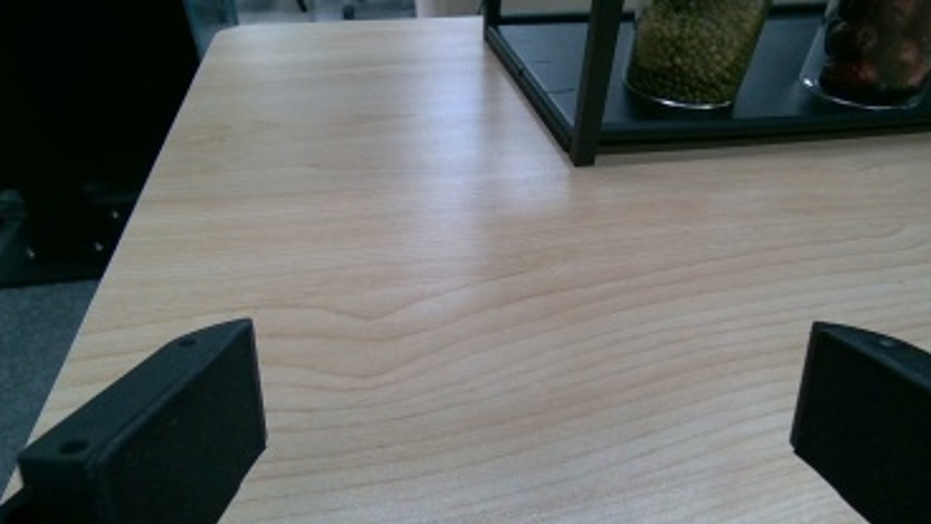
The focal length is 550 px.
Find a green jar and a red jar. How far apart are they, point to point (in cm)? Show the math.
Green jar: at (696, 49), depth ≈ 27.5 cm
Red jar: at (889, 49), depth ≈ 28.4 cm
Difference across the image ≈ 10.4 cm
Depth difference = 28.4 - 27.5 = 0.9 cm
Distance = √(difference across the image² + depth difference²) = √(10.4² + 0.9²) = 10.4 cm
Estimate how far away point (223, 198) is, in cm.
23.4
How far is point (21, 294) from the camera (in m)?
1.142
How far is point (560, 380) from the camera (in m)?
0.163
